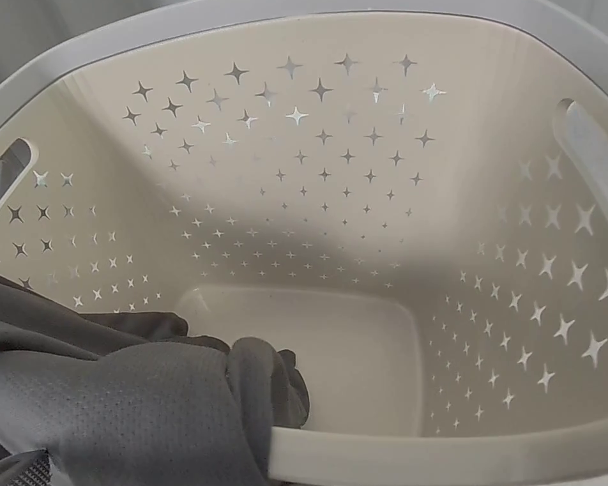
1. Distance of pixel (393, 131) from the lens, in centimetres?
The camera is 27.0 centimetres from pixel (393, 131).
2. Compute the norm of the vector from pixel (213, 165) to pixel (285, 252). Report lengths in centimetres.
Somewhere around 13.7 centimetres.
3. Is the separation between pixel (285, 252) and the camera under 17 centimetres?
no
